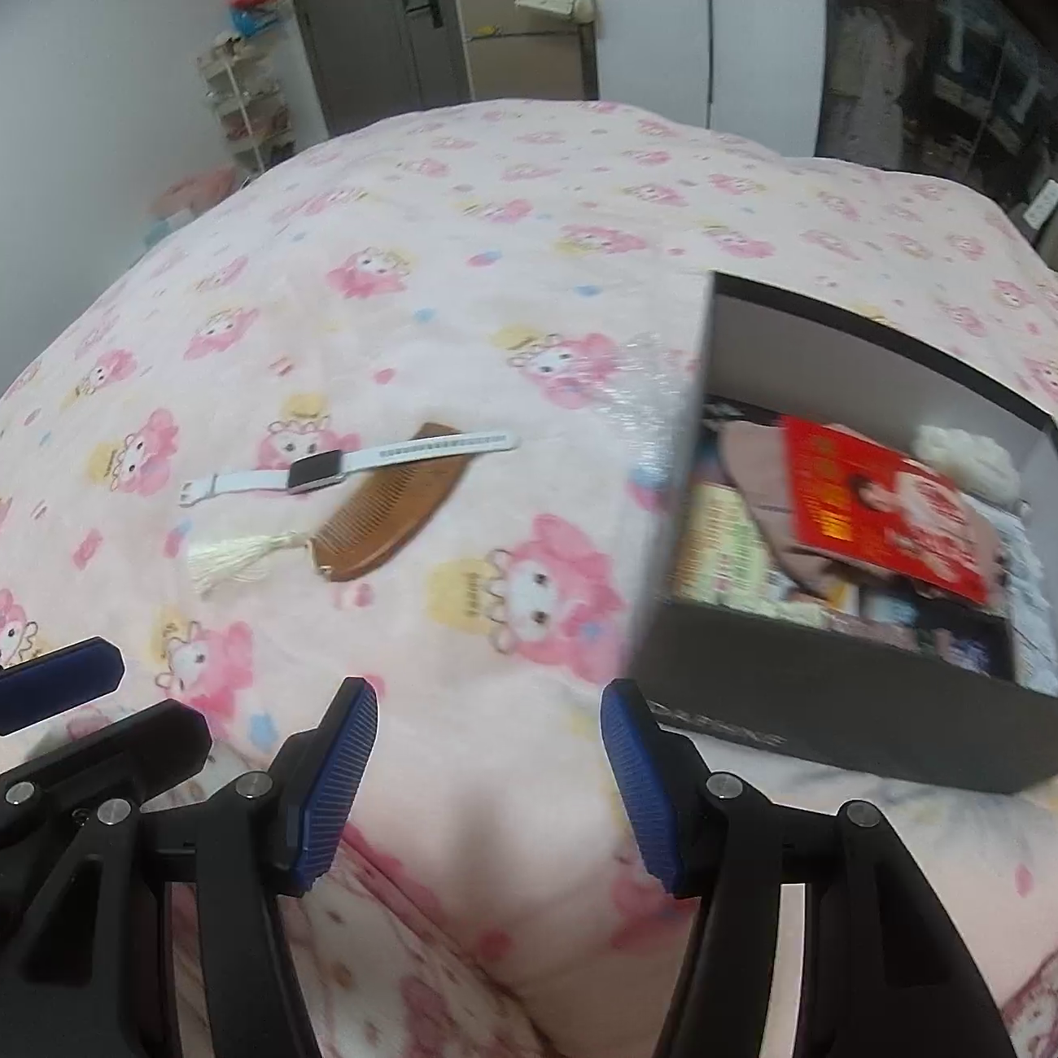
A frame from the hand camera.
[request] to bring the wooden comb to the black box @ column 727, row 674, closer to camera or farther from camera?
[reply] closer
[request] As the frame is displayed, does the wooden comb sit down or up from the black box @ column 727, row 674?
[reply] up
[request] The wooden comb doesn't move. Which way, right or left, does the black box @ column 727, row 674 need to travel in the image to reach it?
[reply] left
[request] Should the red packet go left or right if it is to be horizontally centred in this photo?
[reply] left
